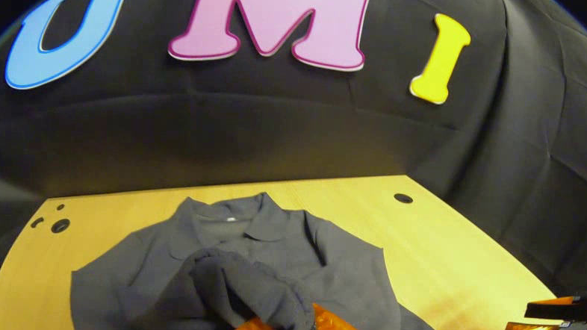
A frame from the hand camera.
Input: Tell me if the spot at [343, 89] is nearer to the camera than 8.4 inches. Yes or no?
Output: no
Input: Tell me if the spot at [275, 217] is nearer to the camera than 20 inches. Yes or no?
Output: yes
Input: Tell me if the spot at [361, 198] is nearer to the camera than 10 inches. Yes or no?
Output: no
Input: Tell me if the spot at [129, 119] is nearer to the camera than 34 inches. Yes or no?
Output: yes
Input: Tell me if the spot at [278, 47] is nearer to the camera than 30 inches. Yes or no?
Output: yes
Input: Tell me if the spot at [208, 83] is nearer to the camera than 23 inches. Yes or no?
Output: yes
